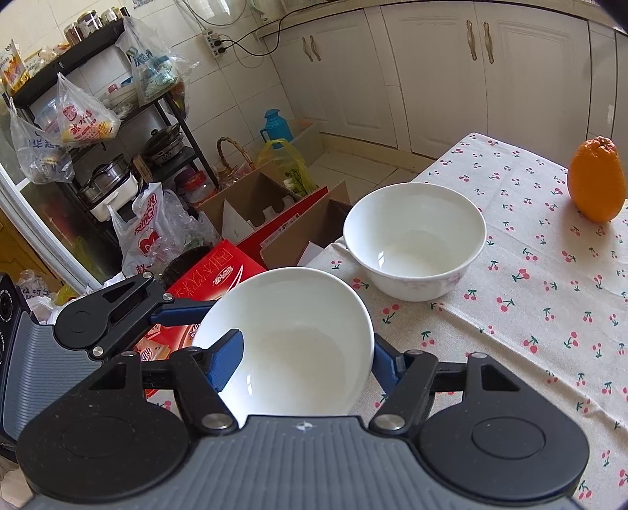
**distance the spot at pixel (x=243, y=262) and the spot at pixel (x=78, y=336)
I need it in centimeters.**
In the real scene, the spot at pixel (x=243, y=262) and the spot at pixel (x=78, y=336) are separated by 41.4 centimeters, point to point.

**distance the spot at pixel (x=180, y=112) and the spot at pixel (x=331, y=161)
I need it in centimeters.**
In the real scene, the spot at pixel (x=180, y=112) and the spot at pixel (x=331, y=161) are separated by 85.6 centimeters, point to point.

**distance the spot at pixel (x=252, y=99) and the spot at pixel (x=117, y=135)
I need it in centimeters.**
In the real scene, the spot at pixel (x=252, y=99) and the spot at pixel (x=117, y=135) are separated by 78.3 centimeters, point to point.

